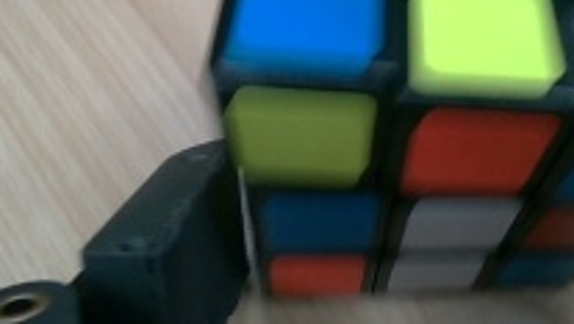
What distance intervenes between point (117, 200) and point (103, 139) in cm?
1.5

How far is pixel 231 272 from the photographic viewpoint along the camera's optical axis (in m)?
0.086

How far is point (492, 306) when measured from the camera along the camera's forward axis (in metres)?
0.105

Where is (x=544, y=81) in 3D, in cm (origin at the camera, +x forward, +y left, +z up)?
(5.3, -2.4, 0.8)

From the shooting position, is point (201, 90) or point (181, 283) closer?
point (181, 283)

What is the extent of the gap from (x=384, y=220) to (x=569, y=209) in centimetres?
2.3

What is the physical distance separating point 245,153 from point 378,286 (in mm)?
50

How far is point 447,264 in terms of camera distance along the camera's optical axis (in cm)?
8.4

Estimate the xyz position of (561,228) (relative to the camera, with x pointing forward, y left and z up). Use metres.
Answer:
(0.073, -0.035, -0.009)

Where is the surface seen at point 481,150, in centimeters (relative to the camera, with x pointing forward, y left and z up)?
(6.0, -2.0, 0.1)

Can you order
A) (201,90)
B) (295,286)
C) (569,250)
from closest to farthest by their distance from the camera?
(569,250)
(295,286)
(201,90)

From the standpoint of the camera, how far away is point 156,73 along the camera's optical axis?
0.443 feet

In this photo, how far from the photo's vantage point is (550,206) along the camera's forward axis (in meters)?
0.069

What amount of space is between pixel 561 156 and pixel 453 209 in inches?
0.60

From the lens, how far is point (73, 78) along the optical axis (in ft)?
0.444

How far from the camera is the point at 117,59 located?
13.7cm

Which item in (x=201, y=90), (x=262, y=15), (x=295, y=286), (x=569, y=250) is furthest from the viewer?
(x=201, y=90)

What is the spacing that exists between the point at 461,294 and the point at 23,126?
9.2 cm

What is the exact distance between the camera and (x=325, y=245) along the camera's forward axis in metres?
0.080

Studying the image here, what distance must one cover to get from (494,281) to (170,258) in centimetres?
6.0

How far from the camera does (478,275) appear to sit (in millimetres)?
93

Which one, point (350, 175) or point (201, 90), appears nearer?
point (350, 175)
